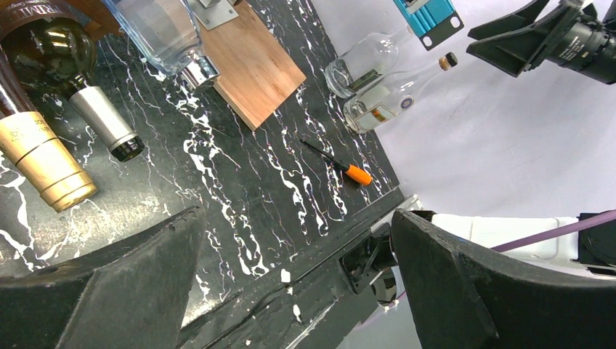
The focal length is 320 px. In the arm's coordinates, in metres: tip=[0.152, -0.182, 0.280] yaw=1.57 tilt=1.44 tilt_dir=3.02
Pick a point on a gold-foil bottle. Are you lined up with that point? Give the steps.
Gold-foil bottle: pixel (33, 148)
Going straight down, the gripper lands at: (123, 289)
Gap right in the picture ~ -0.108 m
Gap up in the picture ~ 0.052 m
Picture right, in the arm's axes = (cos(yaw), sin(yaw)) = (cos(1.57), sin(1.57)) = (0.001, 1.000)
Picture up, in the arm's axes = (-sin(yaw), cos(yaw)) = (-1.000, 0.001)
Move = gap right * picture right + gap up * picture up = -0.108 * (0.001, 1.000) + 0.052 * (-1.000, 0.001) = (-0.052, -0.108) m
New position = tip + move = (0.152, -0.182) + (-0.052, -0.108) = (0.100, -0.290) m
Distance to move = sqrt((-0.052)**2 + (-0.108)**2) = 0.120 m
Lined up (within 0.02 m)? 0.120 >= 0.02, so no
